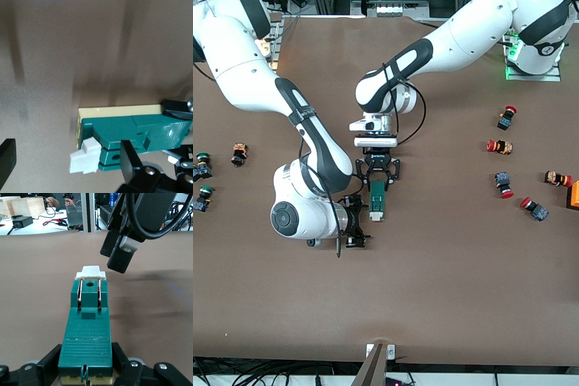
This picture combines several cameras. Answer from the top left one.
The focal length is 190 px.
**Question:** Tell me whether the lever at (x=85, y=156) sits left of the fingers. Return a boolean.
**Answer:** False

